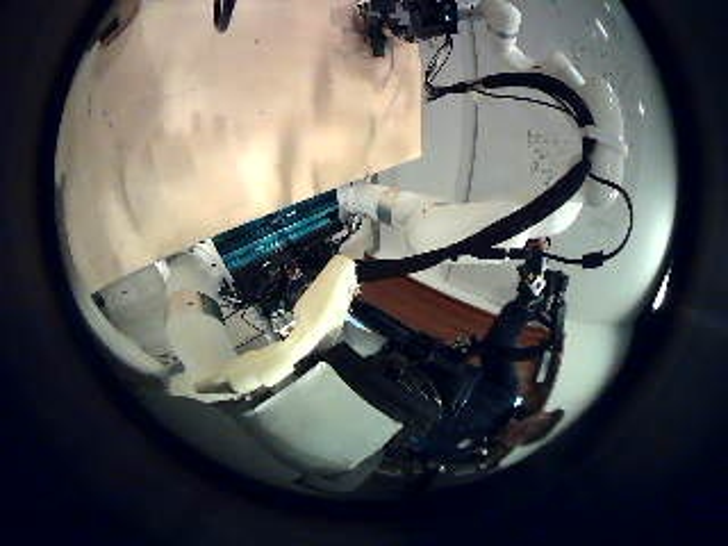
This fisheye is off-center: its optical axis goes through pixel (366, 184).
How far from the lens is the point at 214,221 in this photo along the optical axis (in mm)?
221

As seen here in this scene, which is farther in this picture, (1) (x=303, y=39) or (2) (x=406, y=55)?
(2) (x=406, y=55)

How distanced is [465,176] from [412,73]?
2.723 feet

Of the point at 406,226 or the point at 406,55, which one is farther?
the point at 406,55

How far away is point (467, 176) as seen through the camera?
1.09 metres

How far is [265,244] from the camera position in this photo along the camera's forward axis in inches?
13.83

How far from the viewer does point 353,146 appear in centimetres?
42.6

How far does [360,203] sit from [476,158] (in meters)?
0.95

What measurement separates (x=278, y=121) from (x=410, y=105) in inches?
19.17

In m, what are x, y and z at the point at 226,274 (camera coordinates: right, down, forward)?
(-0.295, 0.189, 0.268)

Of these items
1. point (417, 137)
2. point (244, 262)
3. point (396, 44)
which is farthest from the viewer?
point (417, 137)

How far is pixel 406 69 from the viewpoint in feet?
1.72

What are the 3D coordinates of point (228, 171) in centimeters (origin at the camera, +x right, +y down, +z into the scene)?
(-22.1, -2.0, 22.9)

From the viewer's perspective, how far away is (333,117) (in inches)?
14.17

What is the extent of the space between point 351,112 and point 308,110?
0.12m

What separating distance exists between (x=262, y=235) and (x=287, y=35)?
418 millimetres

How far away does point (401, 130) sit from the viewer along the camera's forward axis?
581 mm

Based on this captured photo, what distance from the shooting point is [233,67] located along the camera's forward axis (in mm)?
188

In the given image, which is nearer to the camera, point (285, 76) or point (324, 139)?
point (285, 76)

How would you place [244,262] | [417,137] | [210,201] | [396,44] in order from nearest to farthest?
1. [210,201]
2. [244,262]
3. [396,44]
4. [417,137]

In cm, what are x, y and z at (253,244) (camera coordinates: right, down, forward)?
(-25.0, 13.3, 32.6)

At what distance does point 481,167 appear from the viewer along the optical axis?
100.2 cm

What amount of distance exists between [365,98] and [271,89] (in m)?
0.24
